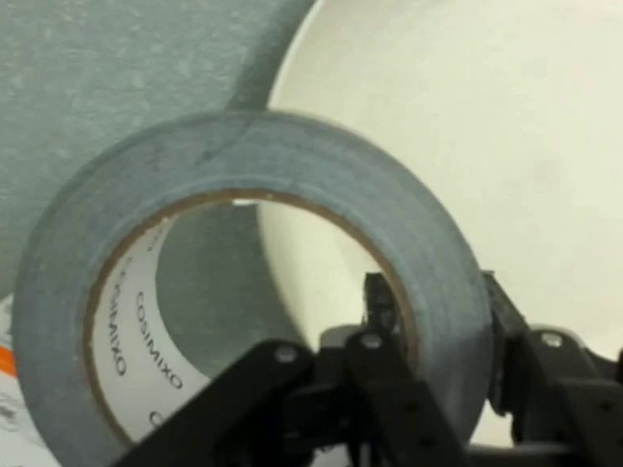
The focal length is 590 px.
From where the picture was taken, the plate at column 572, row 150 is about 10 inches away.
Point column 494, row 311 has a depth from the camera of 6 inches.
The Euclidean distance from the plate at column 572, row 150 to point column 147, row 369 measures 8 inches.
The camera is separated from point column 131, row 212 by 5 inches.
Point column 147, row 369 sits 7 inches from the camera.
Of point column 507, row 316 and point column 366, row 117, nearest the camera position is point column 507, row 316.
